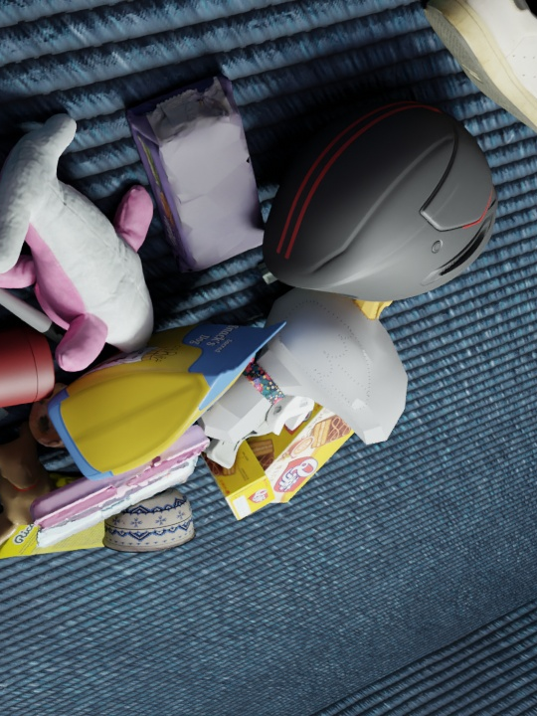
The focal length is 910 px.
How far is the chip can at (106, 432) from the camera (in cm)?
106.2
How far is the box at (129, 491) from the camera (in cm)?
101.2
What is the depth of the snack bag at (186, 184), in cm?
82.9
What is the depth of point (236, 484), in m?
1.183
